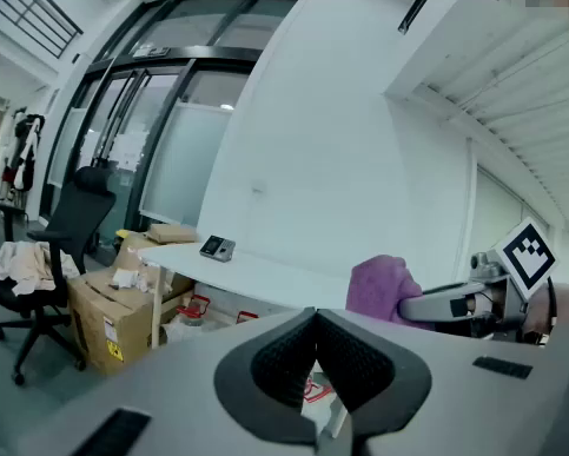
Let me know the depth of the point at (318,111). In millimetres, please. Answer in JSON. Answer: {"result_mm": 1255}
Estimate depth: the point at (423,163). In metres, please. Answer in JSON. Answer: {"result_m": 1.235}
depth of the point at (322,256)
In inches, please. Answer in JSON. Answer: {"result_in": 49.7}
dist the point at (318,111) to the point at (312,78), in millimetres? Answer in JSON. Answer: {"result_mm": 359}
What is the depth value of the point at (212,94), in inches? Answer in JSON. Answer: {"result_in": 65.8}
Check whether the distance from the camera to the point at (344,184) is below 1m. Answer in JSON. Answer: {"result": false}
